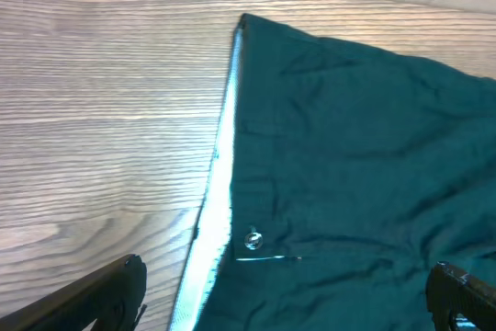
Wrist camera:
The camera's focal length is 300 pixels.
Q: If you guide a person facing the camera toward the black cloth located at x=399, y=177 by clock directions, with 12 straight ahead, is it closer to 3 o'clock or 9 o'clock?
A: 9 o'clock
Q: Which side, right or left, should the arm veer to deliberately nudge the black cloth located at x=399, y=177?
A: right
